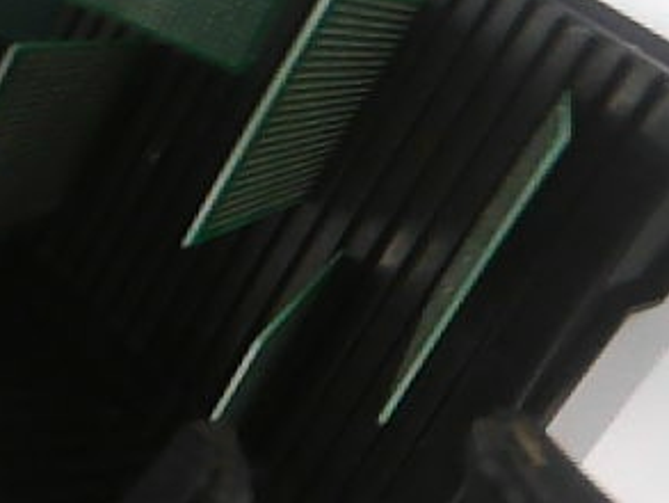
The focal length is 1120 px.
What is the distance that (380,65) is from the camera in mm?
280

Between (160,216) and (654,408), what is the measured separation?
0.145 metres

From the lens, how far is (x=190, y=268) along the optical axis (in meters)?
0.315

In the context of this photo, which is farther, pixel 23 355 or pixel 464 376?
pixel 23 355

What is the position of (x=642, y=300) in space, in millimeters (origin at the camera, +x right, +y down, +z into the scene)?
(73, 12, 265)

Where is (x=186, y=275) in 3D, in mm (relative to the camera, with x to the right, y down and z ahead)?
(-42, 7, 316)

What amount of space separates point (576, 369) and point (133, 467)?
11.8cm

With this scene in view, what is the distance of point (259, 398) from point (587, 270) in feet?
0.311

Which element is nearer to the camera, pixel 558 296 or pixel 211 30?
pixel 558 296

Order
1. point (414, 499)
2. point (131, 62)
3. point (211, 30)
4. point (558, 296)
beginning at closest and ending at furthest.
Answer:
point (558, 296) < point (414, 499) < point (211, 30) < point (131, 62)

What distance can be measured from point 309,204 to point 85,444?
3.35 inches

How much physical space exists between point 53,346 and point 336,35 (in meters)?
0.147

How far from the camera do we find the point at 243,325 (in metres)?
0.305

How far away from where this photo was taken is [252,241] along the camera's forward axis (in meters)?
0.304

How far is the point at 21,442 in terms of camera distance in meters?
0.276

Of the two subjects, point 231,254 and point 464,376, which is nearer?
point 464,376

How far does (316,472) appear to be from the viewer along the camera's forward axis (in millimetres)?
290

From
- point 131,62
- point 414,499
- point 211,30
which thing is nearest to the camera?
point 414,499

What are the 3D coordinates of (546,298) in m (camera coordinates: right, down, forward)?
(0.049, 0.011, 0.255)

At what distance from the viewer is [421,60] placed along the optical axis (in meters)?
0.279

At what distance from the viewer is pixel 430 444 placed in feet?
0.891

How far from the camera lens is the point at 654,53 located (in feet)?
0.919

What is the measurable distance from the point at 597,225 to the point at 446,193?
0.039 m
